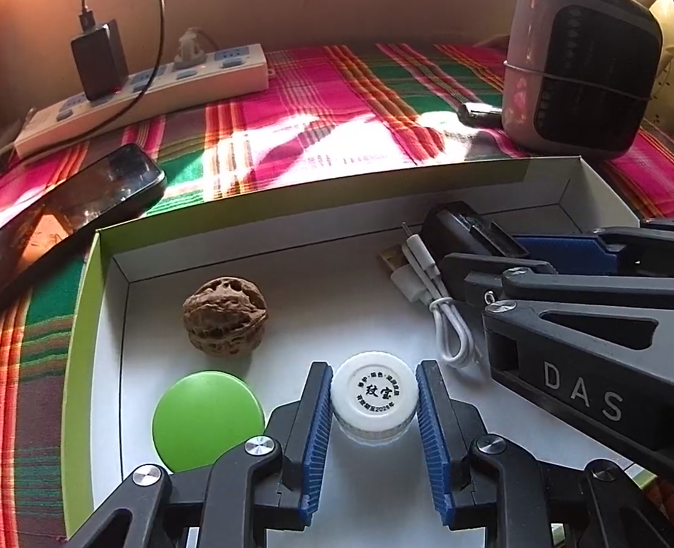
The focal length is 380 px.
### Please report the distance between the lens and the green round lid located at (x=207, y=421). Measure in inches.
The camera is 3.6 inches from the green round lid located at (x=207, y=421).

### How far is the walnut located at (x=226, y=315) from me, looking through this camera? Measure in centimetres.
Roughly 12.1 centimetres.

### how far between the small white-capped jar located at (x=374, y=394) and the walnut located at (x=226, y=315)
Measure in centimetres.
It comes to 5.4 centimetres.

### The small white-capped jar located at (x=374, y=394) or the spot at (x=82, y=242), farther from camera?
It would be the spot at (x=82, y=242).

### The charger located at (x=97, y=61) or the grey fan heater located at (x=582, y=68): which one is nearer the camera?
I'd say the grey fan heater.

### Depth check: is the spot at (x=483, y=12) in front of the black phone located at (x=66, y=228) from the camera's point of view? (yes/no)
No.

